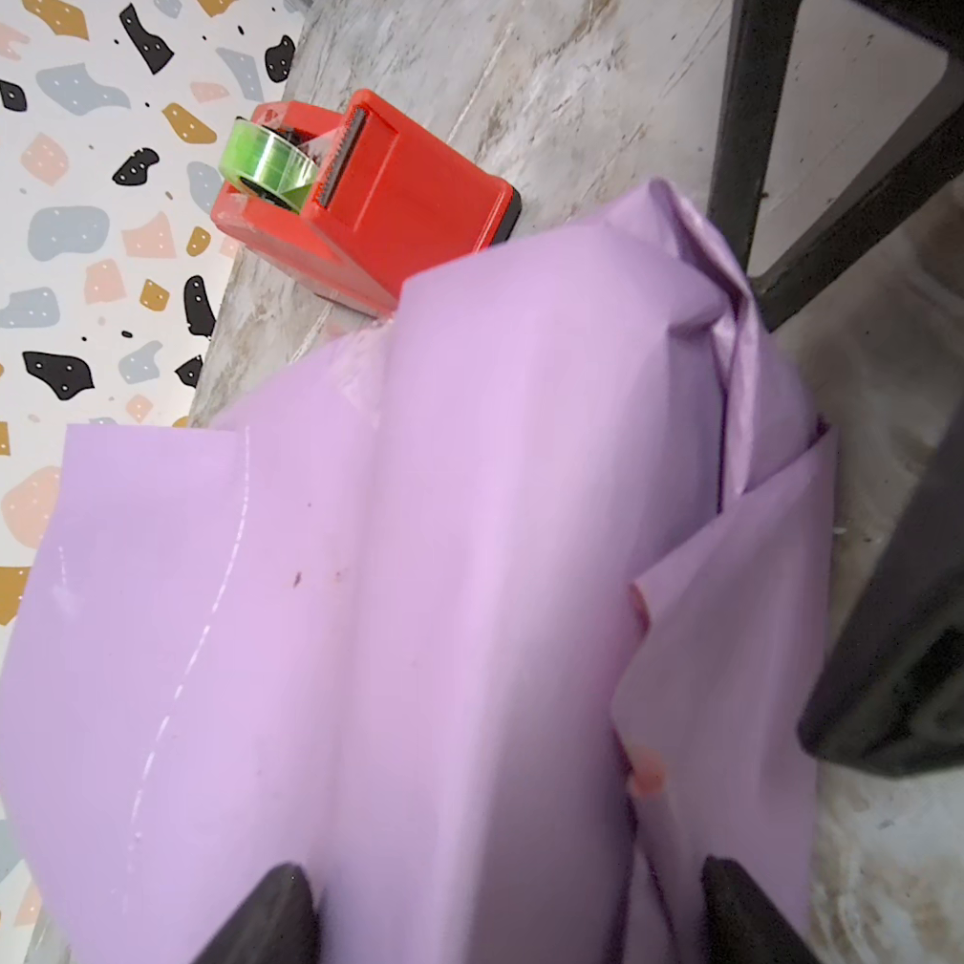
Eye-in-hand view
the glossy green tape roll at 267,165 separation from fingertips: 27 centimeters
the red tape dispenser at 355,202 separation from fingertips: 21 centimeters
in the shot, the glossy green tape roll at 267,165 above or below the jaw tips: above
